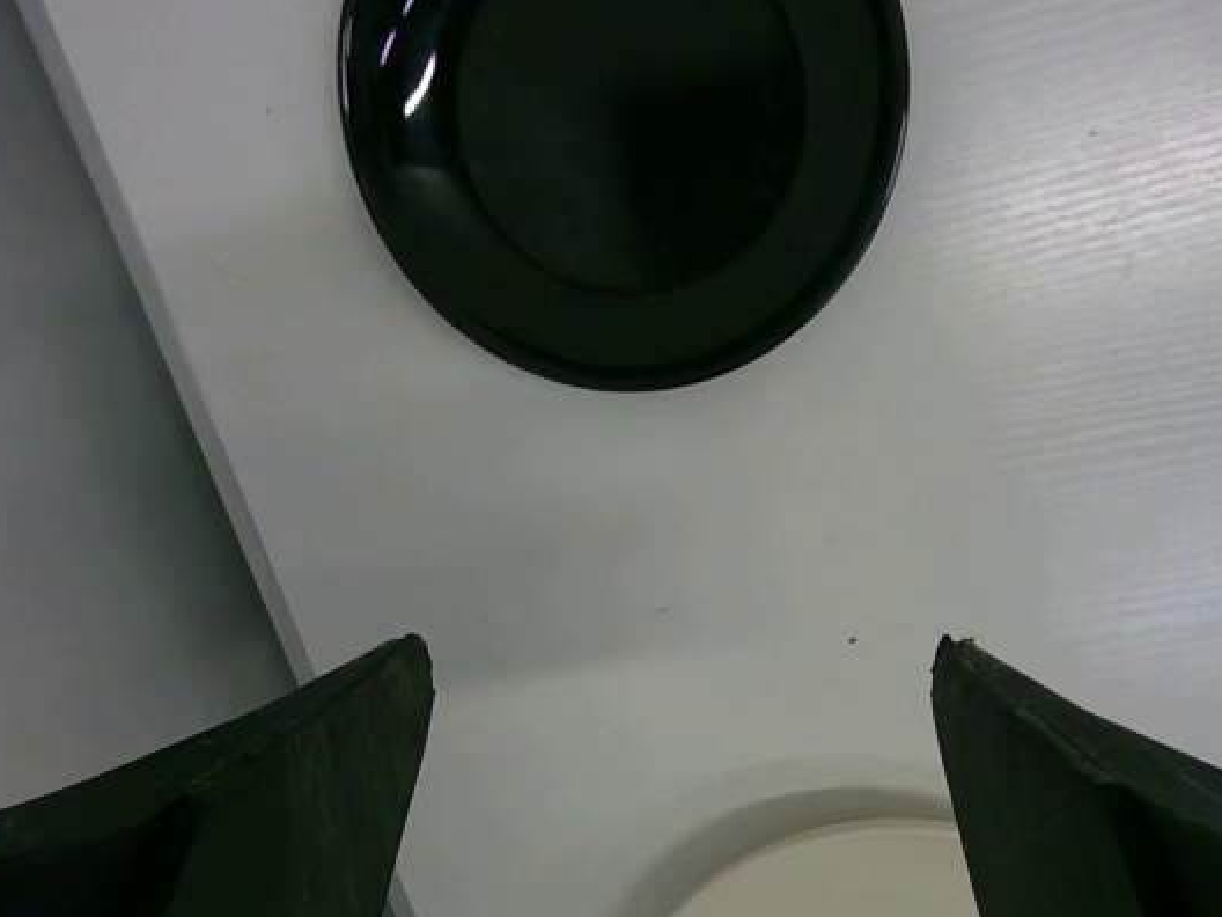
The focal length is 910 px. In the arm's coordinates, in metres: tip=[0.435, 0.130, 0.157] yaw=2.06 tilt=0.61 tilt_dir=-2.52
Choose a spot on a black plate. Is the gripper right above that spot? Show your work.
Black plate: at (626, 184)
Going straight down, the gripper lands at: (739, 490)
Gap right in the image ≈ -0.030 m
Gap up in the image ≈ 0.090 m
Image right, in the arm's axes = (cos(yaw), sin(yaw)) = (cos(2.06), sin(2.06)) = (-0.470, 0.883)
Image up, in the arm's axes = (-sin(yaw), cos(yaw)) = (-0.883, -0.470)
Move = gap right × image right + gap up × image up = -0.030 × (-0.470, 0.883) + 0.090 × (-0.883, -0.470) = (-0.065, -0.069) m
Goal = tip + move = (0.435, 0.130) + (-0.065, -0.069) = (0.370, 0.061) m
Distance to move = √((-0.065)² + (-0.069)²) = 0.095 m
Lined up (within 0.02 m)? 0.095 ≥ 0.02, so no
